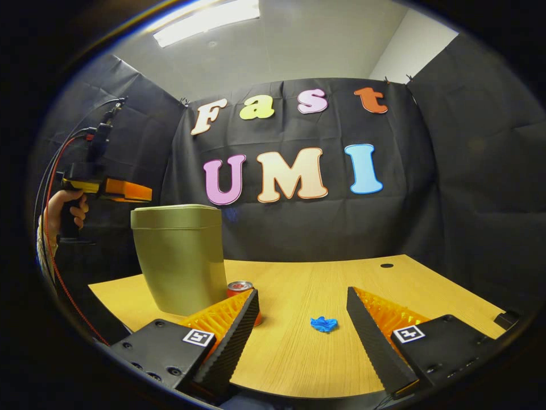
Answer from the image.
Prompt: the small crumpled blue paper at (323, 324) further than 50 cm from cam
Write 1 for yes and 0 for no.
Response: 0

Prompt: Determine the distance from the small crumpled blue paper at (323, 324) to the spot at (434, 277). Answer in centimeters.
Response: 45.3

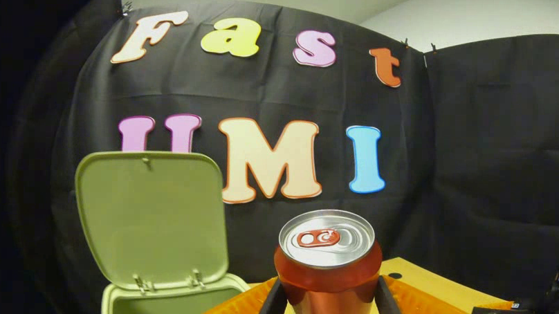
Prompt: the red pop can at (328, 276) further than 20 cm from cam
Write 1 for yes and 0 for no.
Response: 0

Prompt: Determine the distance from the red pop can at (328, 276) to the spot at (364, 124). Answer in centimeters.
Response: 79.8

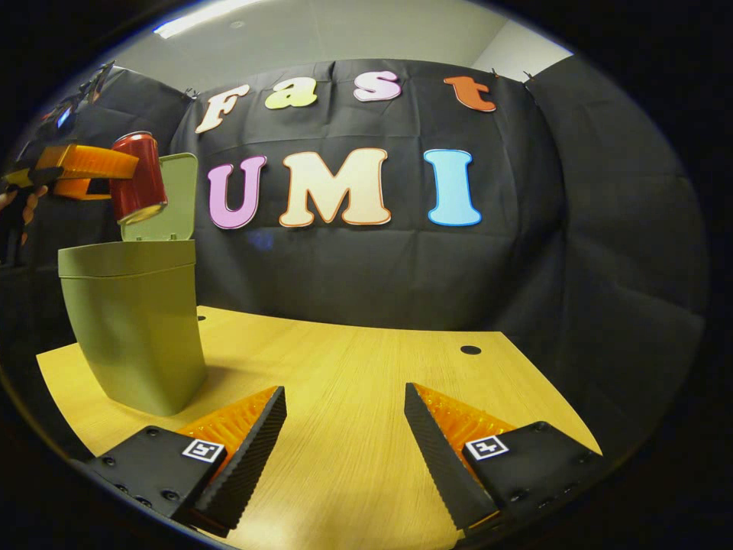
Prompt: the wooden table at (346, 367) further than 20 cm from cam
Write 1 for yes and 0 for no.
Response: 1

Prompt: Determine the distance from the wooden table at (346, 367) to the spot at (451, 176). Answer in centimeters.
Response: 65.8

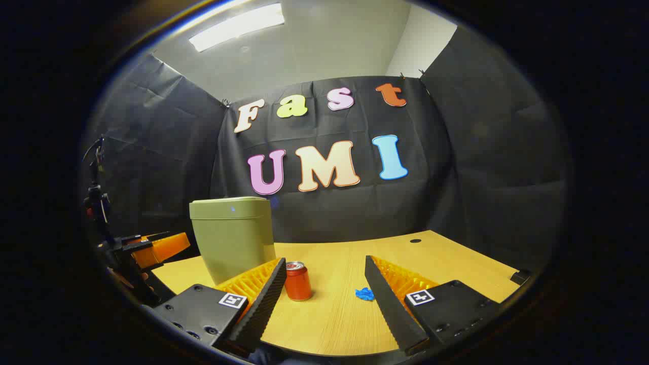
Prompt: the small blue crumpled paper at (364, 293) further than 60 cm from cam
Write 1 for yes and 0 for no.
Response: 0

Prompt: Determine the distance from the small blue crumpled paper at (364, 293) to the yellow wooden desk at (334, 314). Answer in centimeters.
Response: 9.9

